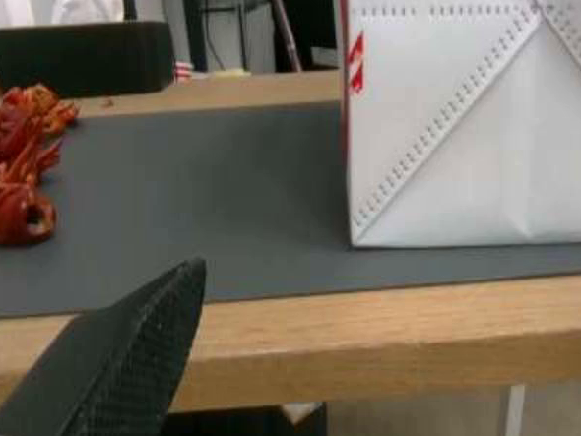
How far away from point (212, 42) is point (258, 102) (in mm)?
1276

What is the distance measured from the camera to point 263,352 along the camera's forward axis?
0.213 metres

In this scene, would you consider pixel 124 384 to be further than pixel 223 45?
No

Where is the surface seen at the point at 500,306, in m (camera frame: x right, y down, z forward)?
(0.102, 0.032, 0.219)

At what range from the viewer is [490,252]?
10.22 inches

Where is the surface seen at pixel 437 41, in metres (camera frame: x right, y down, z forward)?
(0.075, -0.067, 0.237)

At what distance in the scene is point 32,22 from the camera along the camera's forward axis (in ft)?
2.843

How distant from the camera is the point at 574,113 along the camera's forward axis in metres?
0.238

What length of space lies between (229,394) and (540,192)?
183mm

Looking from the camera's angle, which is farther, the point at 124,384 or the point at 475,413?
the point at 475,413

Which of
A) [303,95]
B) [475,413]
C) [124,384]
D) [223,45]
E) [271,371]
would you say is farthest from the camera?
[223,45]

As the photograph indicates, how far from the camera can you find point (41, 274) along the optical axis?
0.971ft

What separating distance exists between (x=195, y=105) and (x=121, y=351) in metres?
0.595

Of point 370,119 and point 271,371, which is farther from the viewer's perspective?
point 370,119

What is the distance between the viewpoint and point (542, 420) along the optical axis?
4.343ft

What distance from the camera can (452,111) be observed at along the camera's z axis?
0.246 m

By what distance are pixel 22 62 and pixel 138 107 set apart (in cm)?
21.4

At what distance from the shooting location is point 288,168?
16.33 inches

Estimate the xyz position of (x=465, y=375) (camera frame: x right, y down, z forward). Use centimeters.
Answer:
(8.0, 5.4, 20.7)

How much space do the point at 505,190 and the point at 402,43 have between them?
3.33 inches

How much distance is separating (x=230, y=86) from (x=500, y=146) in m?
0.545

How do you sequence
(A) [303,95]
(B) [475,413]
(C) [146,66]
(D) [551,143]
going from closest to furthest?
(D) [551,143], (A) [303,95], (C) [146,66], (B) [475,413]

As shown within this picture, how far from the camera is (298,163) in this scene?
0.423m
